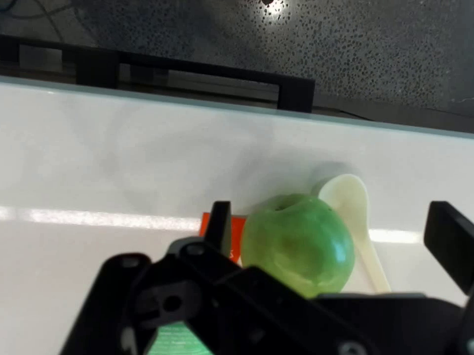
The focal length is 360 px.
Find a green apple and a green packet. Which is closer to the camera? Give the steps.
Green apple: at (297, 243), depth ≈ 19.9 cm
Green packet: at (176, 341), depth ≈ 25.0 cm
Depths: 19.9 < 25.0
Answer: green apple
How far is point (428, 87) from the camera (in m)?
1.149
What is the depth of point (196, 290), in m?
0.109
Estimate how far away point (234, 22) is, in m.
1.003
